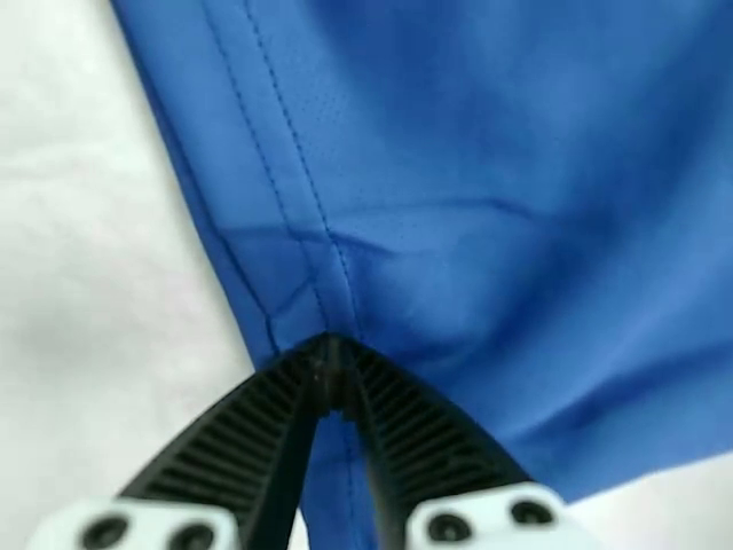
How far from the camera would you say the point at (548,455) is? Looks like 0.132 metres.
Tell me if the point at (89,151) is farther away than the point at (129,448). No.
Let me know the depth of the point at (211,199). It's about 0.112 metres away.
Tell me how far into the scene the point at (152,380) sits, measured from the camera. About 0.129 metres from the camera.
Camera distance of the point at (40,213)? Maybe 0.117 metres.
